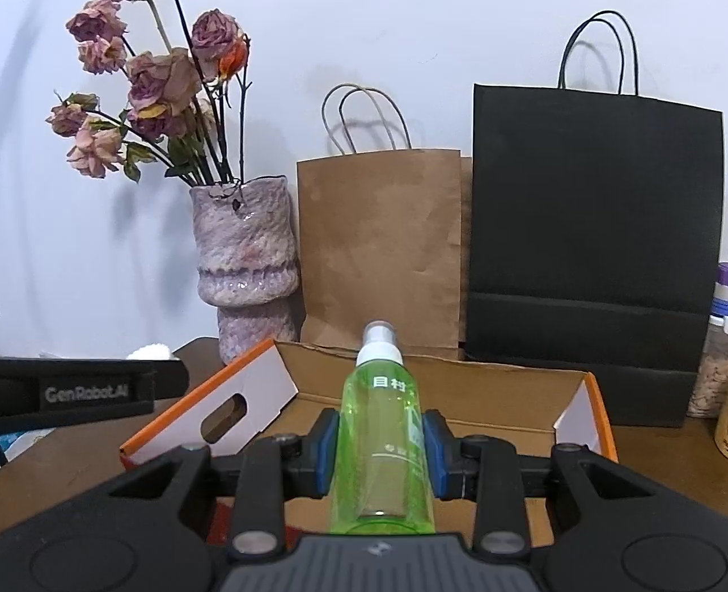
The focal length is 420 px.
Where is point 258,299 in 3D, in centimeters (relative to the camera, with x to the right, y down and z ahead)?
(-12.6, 0.4, 49.4)

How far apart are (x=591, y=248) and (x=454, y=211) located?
0.154 meters

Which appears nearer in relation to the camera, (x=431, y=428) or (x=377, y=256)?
(x=431, y=428)

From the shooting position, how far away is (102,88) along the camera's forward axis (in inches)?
25.41

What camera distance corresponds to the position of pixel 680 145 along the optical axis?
28.8cm

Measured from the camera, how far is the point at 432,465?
0.105 metres

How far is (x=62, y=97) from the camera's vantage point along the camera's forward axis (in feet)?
2.280

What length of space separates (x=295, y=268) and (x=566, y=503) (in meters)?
0.494

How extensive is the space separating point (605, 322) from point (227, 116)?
565 mm

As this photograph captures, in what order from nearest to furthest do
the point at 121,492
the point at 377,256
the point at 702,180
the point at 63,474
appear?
the point at 121,492 < the point at 702,180 < the point at 63,474 < the point at 377,256

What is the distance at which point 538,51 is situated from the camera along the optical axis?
40.3cm

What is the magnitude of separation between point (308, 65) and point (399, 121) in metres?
0.152

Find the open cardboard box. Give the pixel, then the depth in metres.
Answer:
[437, 398], 0.407 metres

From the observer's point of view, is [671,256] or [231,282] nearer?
[671,256]

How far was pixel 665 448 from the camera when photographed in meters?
0.318

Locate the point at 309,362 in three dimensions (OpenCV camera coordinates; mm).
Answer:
(-59, 71, 449)

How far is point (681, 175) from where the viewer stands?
0.294 m

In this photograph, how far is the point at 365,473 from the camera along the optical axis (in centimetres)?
10.6
